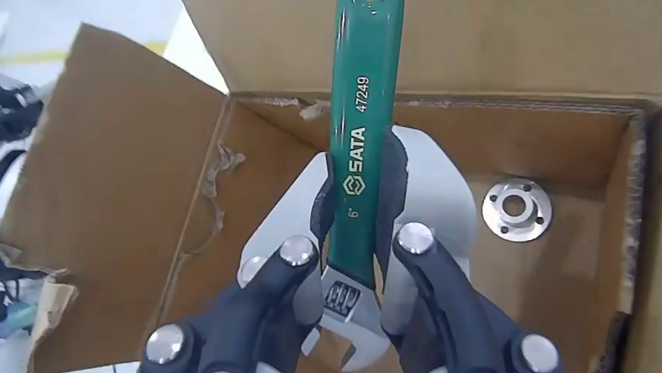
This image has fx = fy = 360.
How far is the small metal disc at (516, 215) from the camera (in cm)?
31.5
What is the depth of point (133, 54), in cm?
24.5
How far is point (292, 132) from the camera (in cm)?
36.1
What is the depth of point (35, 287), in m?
1.811
